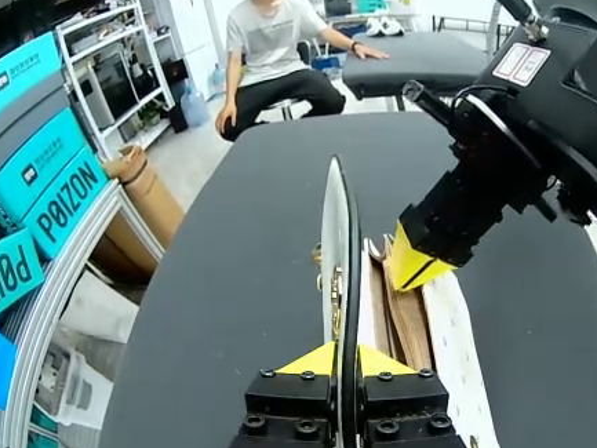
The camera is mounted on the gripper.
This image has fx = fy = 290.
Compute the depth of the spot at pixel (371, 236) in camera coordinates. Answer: ~38.9 cm.
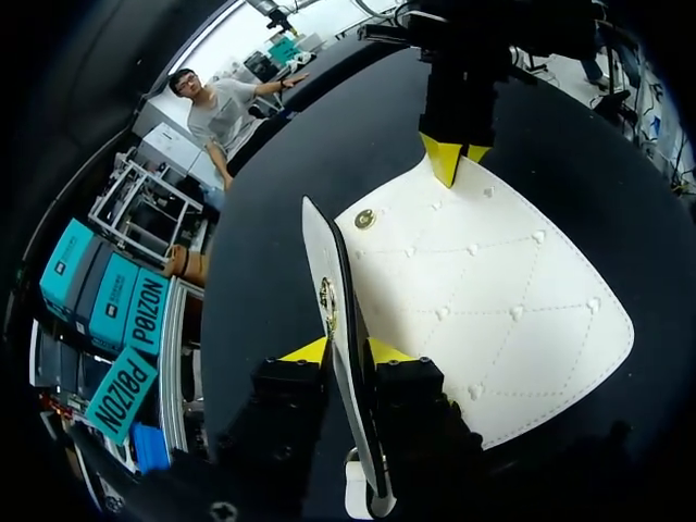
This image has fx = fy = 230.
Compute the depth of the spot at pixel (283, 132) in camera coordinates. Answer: ~55.5 cm.
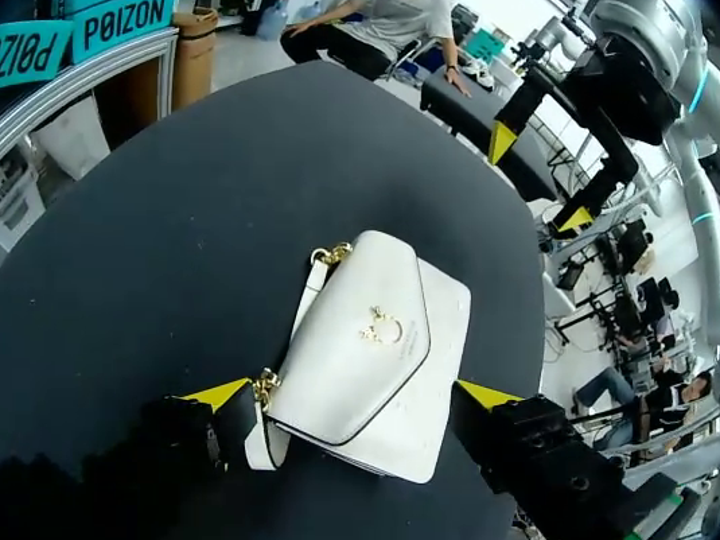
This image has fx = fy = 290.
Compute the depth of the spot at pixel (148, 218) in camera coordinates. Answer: ~22.7 cm.
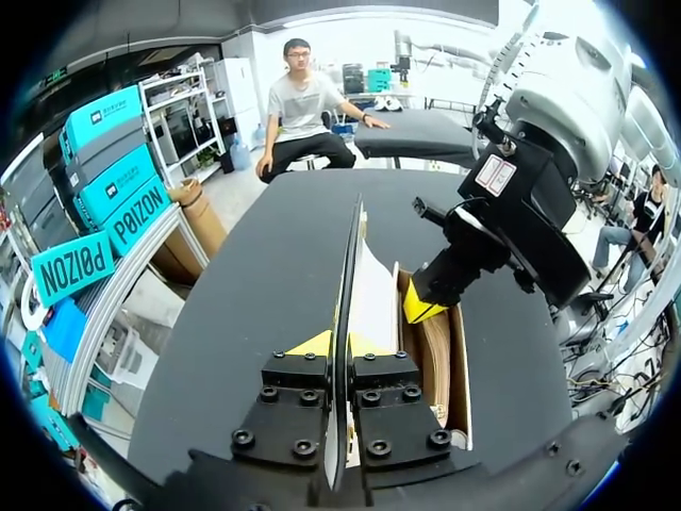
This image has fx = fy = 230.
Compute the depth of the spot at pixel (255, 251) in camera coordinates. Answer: ~45.5 cm.
